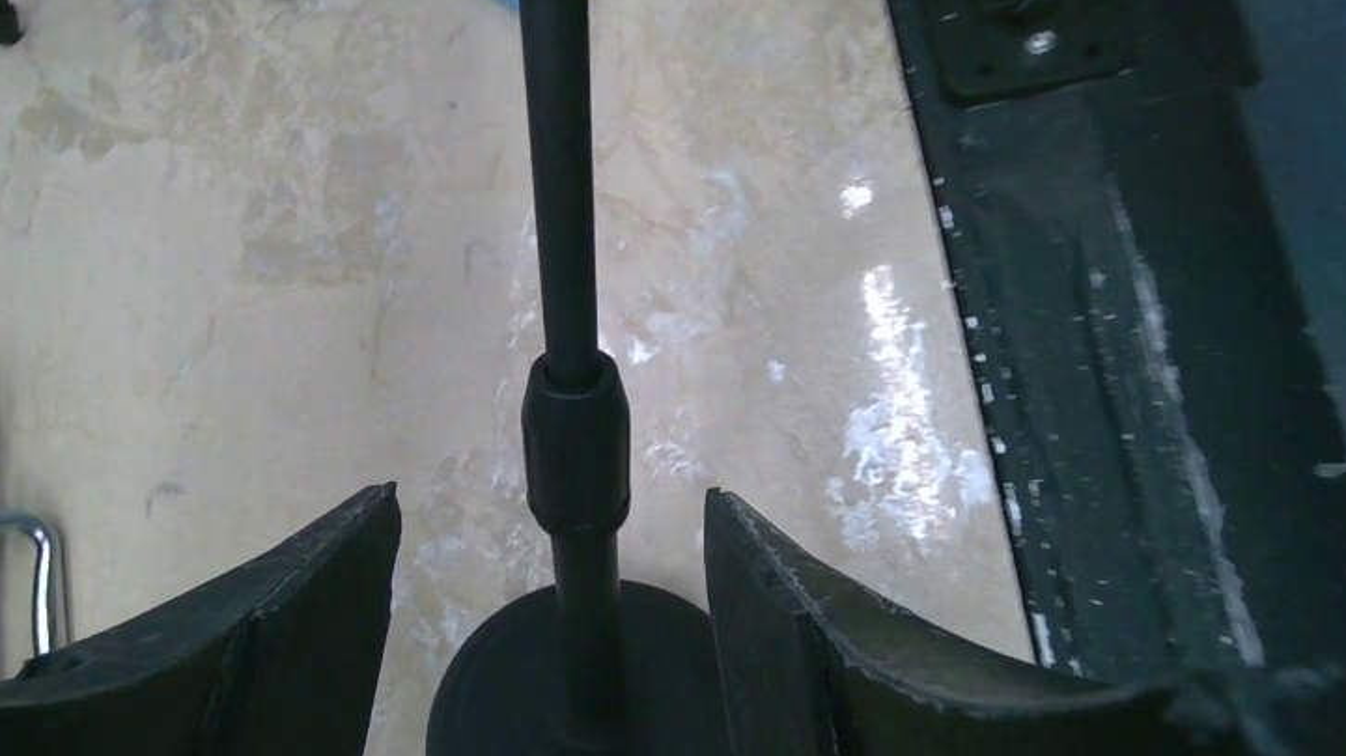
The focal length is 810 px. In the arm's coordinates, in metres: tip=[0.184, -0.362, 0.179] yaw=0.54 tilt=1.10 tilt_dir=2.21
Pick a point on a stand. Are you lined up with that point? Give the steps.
Stand: pixel (577, 706)
Going straight down, the gripper lands at: (583, 520)
Error right in the image ≈ -0.015 m
Error up in the image ≈ -0.048 m
Image right, in the arm's axes = (cos(yaw), sin(yaw)) = (cos(0.54), sin(0.54)) = (0.858, 0.514)
Image up, in the arm's axes = (-sin(yaw), cos(yaw)) = (-0.514, 0.858)
Move = error right * image right + error up * image up = -0.015 * (0.858, 0.514) + (-0.048) * (-0.514, 0.858) = (0.012, -0.049) m
Target = tip + move = (0.184, -0.362) + (0.012, -0.049) = (0.196, -0.411) m
Length of the move = sqrt(0.012^2 + (-0.049)^2) = 0.050 m
Lined up (within 0.02 m)? 0.050 >= 0.02, so no
